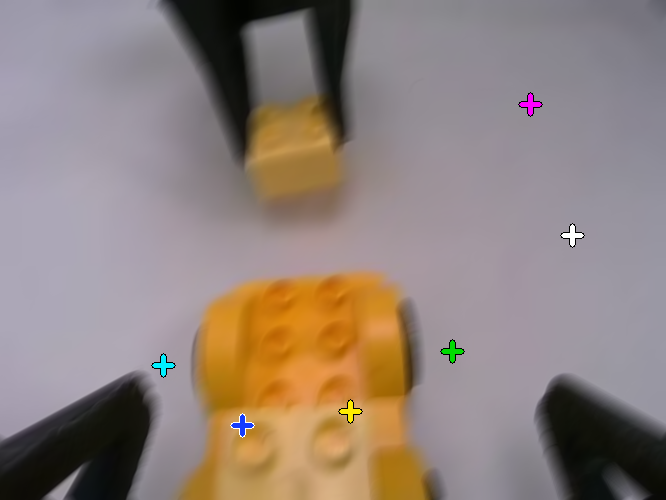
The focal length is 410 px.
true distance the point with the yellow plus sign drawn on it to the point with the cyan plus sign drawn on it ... 0.080 m
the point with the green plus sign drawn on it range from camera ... 0.136 m
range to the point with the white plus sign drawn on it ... 0.164 m
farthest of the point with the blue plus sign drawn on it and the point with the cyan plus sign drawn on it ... the point with the cyan plus sign drawn on it
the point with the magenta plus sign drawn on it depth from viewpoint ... 0.221 m
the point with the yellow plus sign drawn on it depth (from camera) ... 0.089 m
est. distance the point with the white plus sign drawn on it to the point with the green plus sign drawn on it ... 0.075 m
